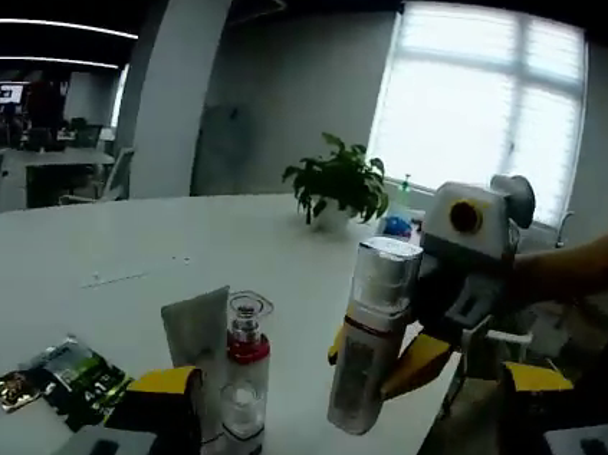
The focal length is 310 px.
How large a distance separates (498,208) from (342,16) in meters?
3.252

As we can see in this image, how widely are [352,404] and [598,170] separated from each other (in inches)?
100.66

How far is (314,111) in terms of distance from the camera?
2.857m

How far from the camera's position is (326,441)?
27.9cm

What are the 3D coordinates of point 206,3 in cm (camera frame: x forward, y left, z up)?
(237.1, 110.0, 225.6)

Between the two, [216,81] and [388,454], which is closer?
[388,454]

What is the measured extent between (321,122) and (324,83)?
41.0 cm

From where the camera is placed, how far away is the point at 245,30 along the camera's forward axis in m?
3.344

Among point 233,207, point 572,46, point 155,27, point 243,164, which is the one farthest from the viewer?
point 243,164

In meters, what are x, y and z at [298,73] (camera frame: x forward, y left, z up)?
(2.932, 0.107, 1.619)

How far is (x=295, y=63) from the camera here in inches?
115.84

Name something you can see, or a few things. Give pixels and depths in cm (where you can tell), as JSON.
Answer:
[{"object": "potted plant", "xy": [342, 181], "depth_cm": 105.4}, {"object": "white tube", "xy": [196, 326], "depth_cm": 19.5}, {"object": "green packet", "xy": [65, 371]}, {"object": "small glass bottle", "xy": [243, 389]}, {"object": "white table", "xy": [58, 296]}]

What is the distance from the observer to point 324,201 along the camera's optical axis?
1.085 meters

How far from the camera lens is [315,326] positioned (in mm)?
516

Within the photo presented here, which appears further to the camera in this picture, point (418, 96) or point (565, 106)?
point (418, 96)

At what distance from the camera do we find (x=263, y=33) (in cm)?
316.6

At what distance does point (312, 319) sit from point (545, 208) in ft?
7.262

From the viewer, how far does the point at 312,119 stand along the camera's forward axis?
2873 mm
